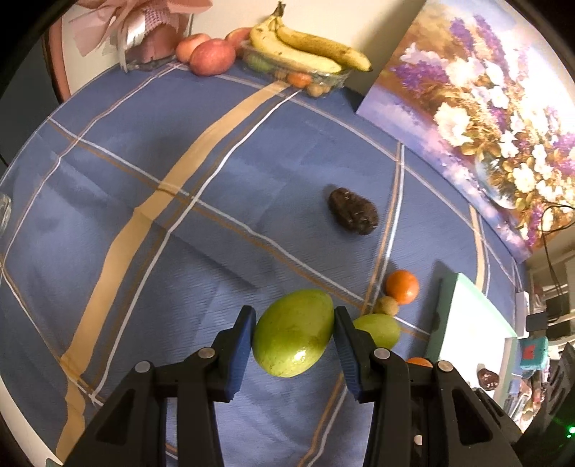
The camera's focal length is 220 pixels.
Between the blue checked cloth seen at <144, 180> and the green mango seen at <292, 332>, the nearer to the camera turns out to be the green mango.
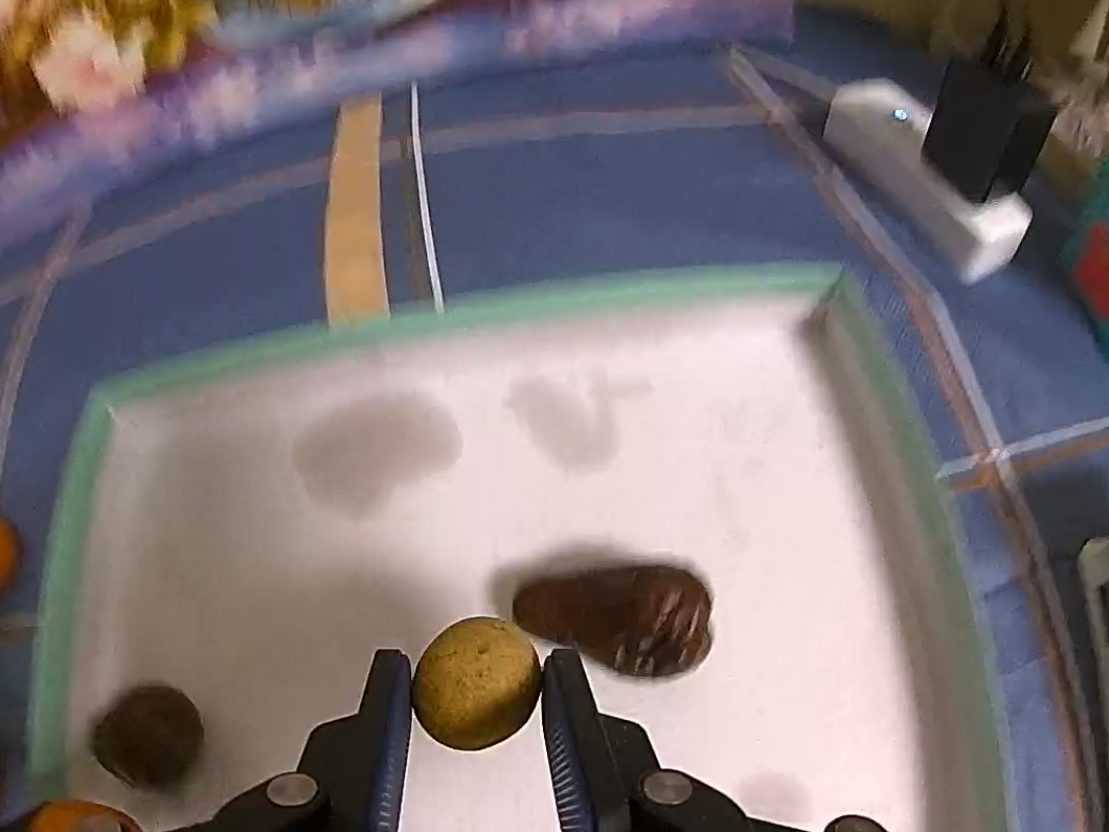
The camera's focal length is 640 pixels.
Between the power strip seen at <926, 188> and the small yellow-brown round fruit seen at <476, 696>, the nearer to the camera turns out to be the small yellow-brown round fruit.
